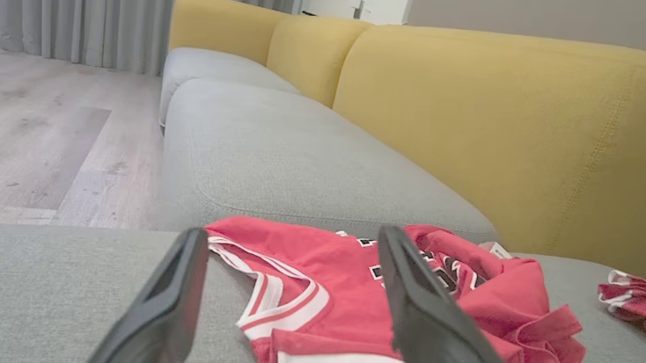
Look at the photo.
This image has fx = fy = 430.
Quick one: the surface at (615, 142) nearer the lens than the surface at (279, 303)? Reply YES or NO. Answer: NO
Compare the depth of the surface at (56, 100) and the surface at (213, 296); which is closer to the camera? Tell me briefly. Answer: It's the surface at (213, 296).
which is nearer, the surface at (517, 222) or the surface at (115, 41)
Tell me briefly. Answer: It's the surface at (517, 222).
